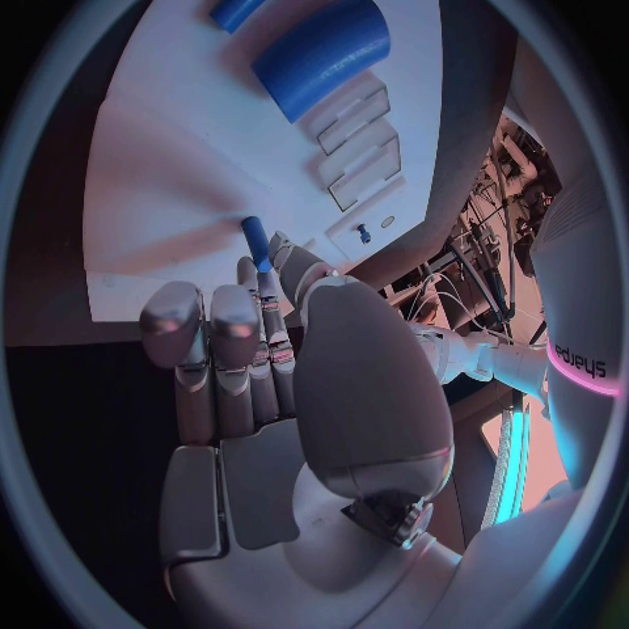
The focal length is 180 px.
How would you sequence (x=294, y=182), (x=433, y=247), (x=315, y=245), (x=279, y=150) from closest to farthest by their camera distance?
(x=279, y=150) → (x=294, y=182) → (x=315, y=245) → (x=433, y=247)

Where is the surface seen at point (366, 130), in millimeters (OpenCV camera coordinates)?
(41, -105, 97)

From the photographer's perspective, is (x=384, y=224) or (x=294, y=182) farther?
(x=384, y=224)

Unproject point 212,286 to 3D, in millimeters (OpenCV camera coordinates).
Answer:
(-123, -28, 205)

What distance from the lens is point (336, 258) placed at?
0.283 metres

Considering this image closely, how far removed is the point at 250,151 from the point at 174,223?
0.248 ft

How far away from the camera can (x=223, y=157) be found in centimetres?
9.1

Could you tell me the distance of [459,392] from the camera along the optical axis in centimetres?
215.9

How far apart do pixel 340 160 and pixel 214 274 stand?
0.538 ft

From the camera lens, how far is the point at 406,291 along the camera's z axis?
144.2 centimetres

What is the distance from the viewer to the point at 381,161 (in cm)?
12.1

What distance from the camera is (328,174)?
0.409 feet

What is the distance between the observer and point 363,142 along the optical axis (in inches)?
4.07

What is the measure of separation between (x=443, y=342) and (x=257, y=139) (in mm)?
403

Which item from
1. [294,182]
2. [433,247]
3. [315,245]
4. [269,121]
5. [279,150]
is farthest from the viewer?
[433,247]

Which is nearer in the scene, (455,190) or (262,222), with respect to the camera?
(262,222)

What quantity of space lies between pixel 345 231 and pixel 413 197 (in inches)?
4.49

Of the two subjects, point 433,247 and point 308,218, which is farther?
point 433,247

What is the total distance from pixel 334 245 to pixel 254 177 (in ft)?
0.501

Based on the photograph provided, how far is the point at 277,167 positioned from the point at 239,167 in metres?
0.029

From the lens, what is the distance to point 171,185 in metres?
0.085

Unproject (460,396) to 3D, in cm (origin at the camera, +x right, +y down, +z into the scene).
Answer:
(247.0, 108.8, 213.8)

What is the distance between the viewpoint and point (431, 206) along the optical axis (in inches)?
10.05
